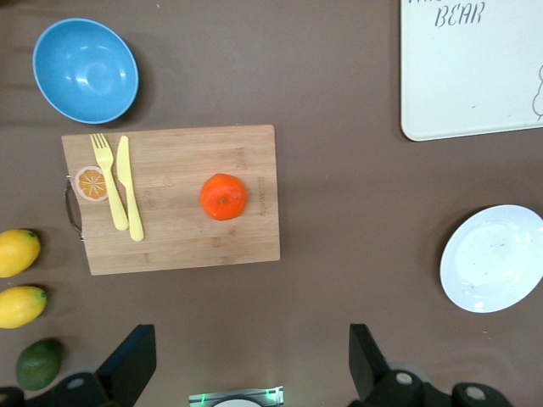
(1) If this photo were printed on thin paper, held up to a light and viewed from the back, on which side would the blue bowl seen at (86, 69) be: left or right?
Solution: Right
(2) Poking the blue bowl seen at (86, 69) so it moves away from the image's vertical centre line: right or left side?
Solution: Right
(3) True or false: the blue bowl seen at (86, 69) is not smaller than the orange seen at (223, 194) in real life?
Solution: True
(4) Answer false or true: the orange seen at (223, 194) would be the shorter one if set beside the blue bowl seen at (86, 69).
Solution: True
